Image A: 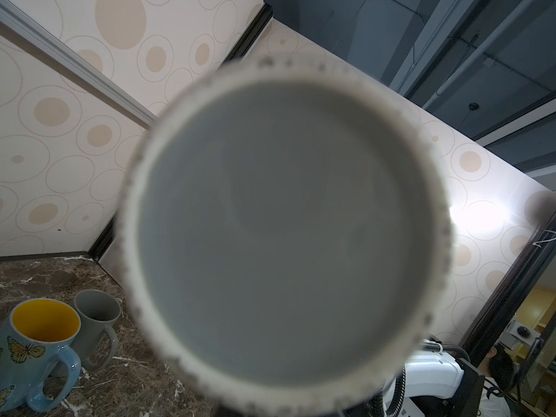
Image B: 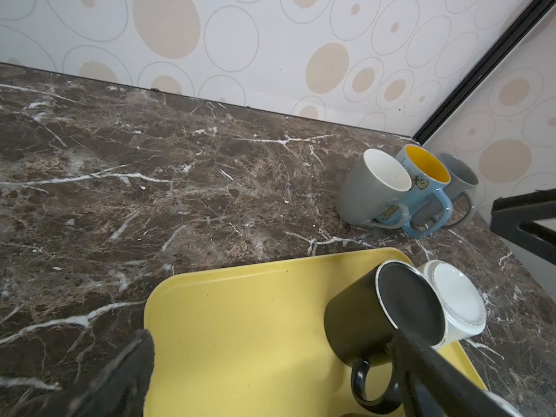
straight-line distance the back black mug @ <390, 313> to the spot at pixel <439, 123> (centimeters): 75.4
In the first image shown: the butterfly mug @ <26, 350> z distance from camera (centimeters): 31.1
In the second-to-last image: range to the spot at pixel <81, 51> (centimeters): 44.7
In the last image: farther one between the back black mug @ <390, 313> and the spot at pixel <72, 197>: spot at pixel <72, 197>
